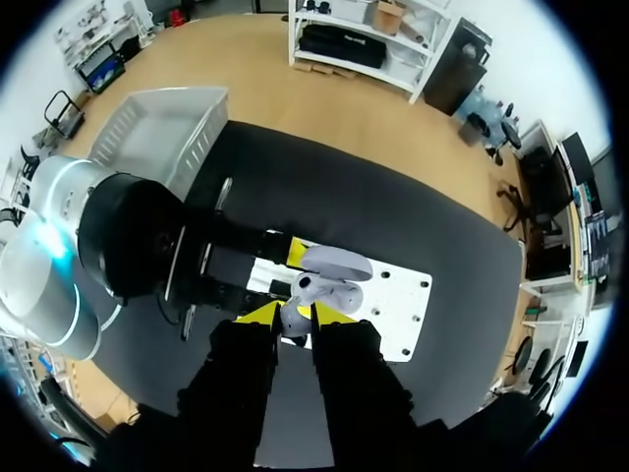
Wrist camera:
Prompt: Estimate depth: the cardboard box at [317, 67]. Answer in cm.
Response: 142.0

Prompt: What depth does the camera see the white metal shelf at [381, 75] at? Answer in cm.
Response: 130.8

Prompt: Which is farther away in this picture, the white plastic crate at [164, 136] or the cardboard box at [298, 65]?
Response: cardboard box

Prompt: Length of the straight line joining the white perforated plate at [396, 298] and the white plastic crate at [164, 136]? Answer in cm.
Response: 58.5

